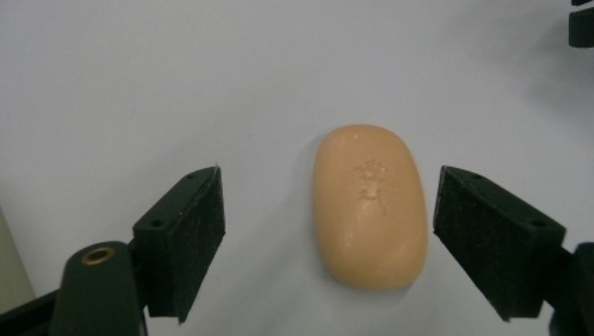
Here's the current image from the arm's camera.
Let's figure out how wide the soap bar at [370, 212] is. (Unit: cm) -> Approx. 5.5 centimetres.
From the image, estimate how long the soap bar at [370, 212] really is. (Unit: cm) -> Approx. 8.8 centimetres.
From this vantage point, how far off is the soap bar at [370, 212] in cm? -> Approx. 14.6 centimetres.
